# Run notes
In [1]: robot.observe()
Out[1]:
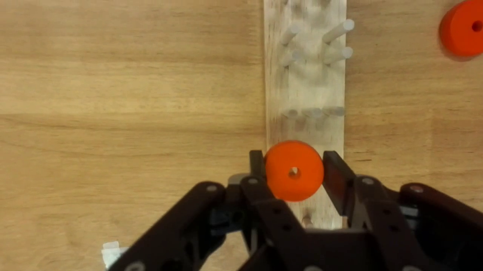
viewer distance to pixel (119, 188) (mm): 210
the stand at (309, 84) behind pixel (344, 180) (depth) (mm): 61
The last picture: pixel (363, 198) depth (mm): 107
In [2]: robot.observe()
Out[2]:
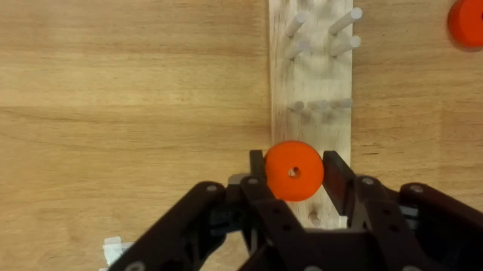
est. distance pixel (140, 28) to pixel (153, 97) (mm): 48
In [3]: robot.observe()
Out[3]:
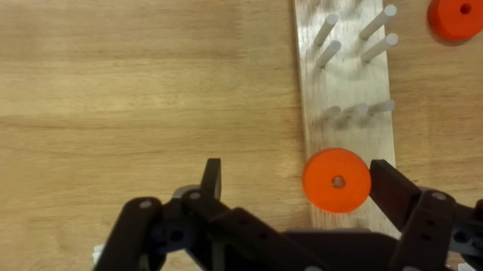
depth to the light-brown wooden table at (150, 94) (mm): 198
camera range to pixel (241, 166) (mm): 203
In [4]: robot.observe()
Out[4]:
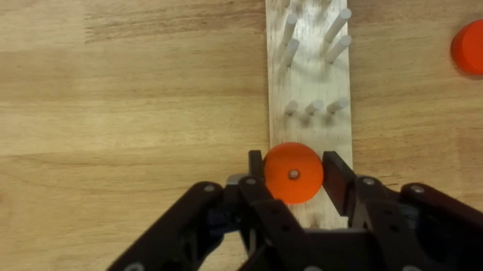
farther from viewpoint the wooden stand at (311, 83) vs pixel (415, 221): wooden stand at (311, 83)
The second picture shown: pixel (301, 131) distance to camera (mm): 194
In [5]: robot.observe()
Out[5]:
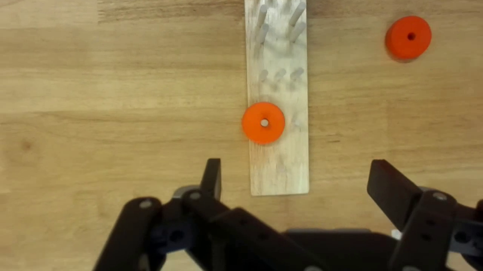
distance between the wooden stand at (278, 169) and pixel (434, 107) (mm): 157
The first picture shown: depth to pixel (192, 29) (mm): 192
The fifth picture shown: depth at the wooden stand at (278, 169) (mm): 255
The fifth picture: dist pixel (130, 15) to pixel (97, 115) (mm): 97
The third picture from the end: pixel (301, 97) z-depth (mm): 190
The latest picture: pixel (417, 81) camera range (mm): 259
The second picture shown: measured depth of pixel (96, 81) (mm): 195
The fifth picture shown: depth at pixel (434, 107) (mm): 260
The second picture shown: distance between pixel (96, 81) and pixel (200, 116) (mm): 77
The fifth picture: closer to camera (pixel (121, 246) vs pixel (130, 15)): pixel (121, 246)
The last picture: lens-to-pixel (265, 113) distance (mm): 245
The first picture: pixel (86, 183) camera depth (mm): 209
